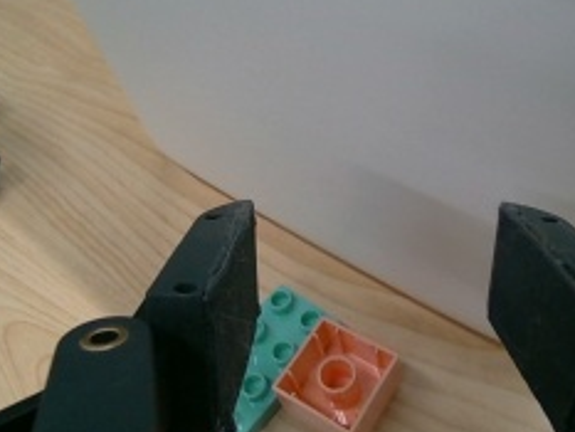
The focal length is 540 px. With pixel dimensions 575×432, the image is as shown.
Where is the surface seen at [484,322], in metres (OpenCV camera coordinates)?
(0.068, 0.037, 0.179)

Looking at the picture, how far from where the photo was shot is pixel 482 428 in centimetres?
17.7

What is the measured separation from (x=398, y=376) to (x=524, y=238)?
109 mm

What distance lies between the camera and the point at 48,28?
444 millimetres

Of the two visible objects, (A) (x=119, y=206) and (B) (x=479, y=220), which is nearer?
(B) (x=479, y=220)

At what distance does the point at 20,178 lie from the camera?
32.3 centimetres

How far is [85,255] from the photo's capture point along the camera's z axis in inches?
10.69

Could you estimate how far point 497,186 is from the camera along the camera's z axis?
0.115m

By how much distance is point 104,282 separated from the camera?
0.258 m

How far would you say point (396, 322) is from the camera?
0.690 feet

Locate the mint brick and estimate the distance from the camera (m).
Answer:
[275,346], 0.200 m

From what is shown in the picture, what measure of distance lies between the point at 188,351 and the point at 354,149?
0.097m

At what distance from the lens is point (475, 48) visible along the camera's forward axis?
10.3cm

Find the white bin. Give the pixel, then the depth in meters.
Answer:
[450, 90], 0.116 meters

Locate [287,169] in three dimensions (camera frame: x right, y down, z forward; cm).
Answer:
(0.0, -1.7, 19.7)

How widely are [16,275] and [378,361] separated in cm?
18.9

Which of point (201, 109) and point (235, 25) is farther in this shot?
point (201, 109)

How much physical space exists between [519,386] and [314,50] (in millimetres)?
135

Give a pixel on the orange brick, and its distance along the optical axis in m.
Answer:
[339, 383], 0.187 m

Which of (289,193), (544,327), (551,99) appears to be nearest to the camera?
(544,327)
